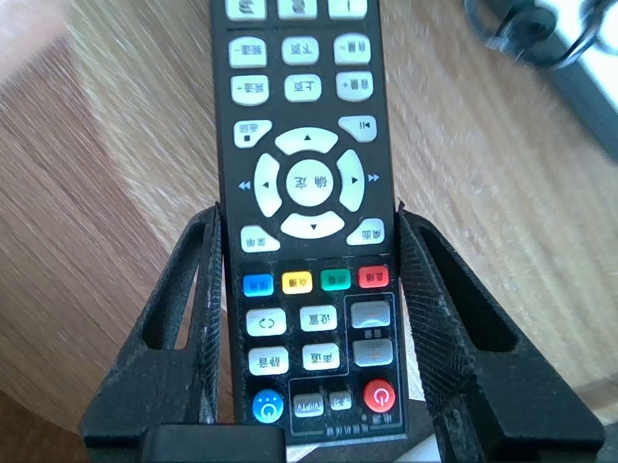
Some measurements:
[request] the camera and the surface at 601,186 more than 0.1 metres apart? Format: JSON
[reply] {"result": true}
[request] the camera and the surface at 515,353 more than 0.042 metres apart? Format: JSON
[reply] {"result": true}
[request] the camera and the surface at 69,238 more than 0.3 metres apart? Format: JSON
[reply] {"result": false}
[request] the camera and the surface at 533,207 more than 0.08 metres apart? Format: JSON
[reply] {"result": true}
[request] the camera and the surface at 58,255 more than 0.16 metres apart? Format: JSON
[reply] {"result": true}
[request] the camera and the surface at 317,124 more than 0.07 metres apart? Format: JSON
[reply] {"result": true}
